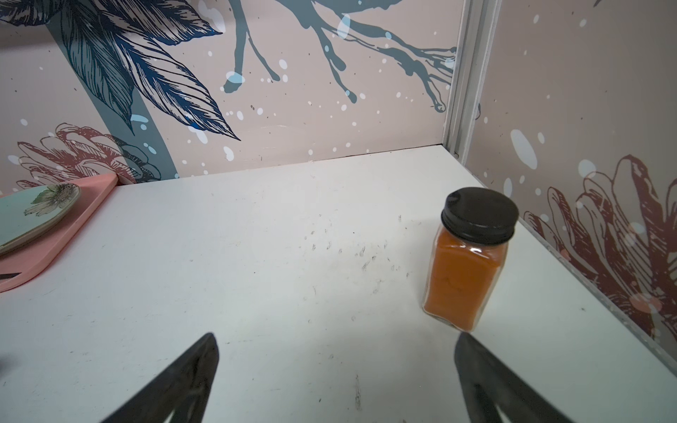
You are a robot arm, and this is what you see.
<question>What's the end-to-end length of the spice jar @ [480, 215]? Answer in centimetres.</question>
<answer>10.8 cm</answer>
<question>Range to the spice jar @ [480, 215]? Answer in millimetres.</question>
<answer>150 mm</answer>
